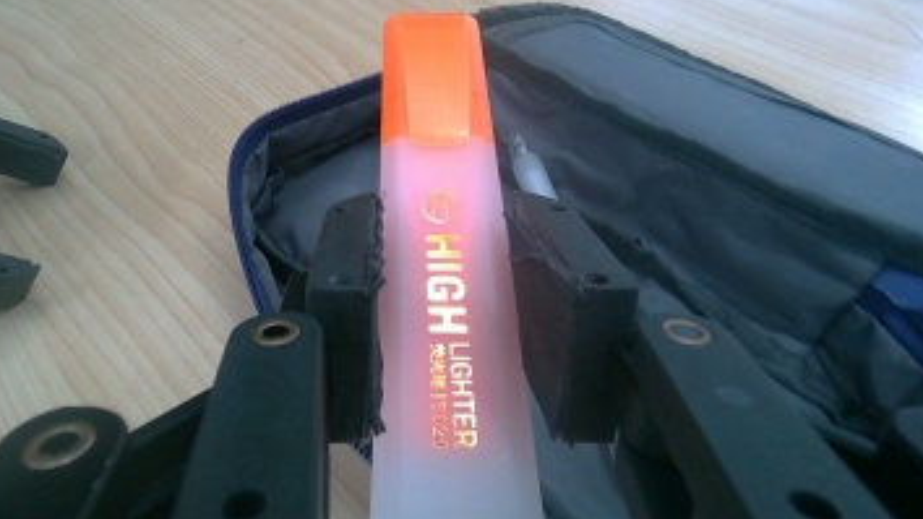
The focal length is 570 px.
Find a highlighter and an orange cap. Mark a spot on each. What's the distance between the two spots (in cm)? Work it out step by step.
Highlighter: pixel (454, 462), depth ~ 7.7 cm
Orange cap: pixel (434, 110), depth ~ 11.5 cm
Offset across the image ~ 5.5 cm
Depth offset = 11.5 - 7.7 = 3.8 cm
Distance = sqrt(offset across the image**2 + depth offset**2) = sqrt(5.5**2 + 3.8**2) = 6.7 cm
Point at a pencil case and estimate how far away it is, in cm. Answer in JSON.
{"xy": [770, 215], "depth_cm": 17.8}
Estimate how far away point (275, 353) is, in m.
0.066
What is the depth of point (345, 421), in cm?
7.8
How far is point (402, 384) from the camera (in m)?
0.083
